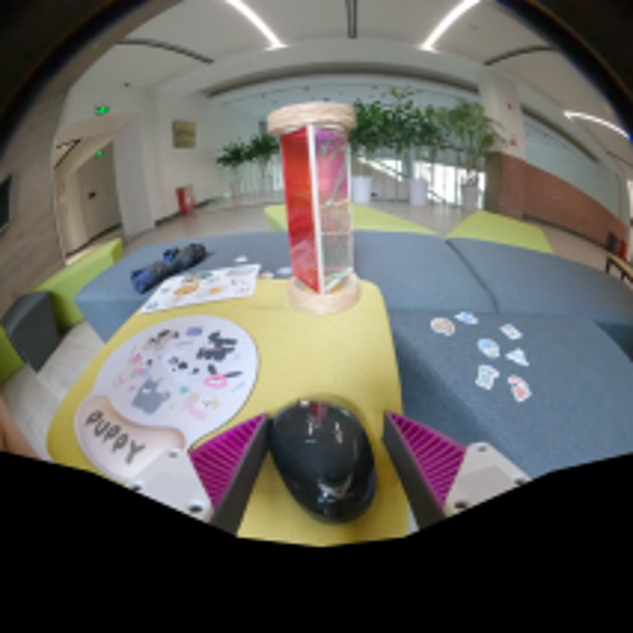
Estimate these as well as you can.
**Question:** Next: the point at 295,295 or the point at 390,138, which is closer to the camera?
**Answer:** point at 295,295

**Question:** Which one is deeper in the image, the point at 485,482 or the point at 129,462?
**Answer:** point at 129,462

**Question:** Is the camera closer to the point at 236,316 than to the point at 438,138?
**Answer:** yep

